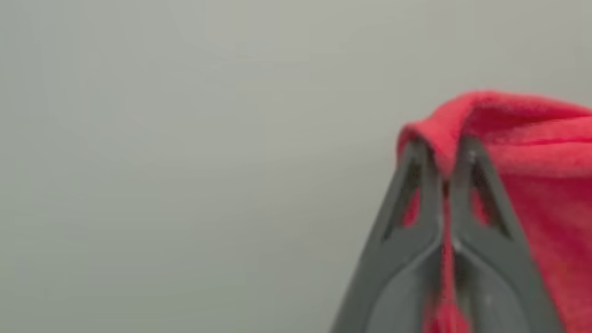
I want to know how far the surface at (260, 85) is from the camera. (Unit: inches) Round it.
Roughly 15 in from the viewpoint.
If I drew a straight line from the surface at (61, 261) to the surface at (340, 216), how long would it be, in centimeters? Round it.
19 cm or so.
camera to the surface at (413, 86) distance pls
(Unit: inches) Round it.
About 15 in from the camera.
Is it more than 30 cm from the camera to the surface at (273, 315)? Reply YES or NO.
YES.
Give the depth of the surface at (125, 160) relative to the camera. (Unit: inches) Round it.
16 in, roughly.
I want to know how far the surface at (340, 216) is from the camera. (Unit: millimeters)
449 mm, roughly.
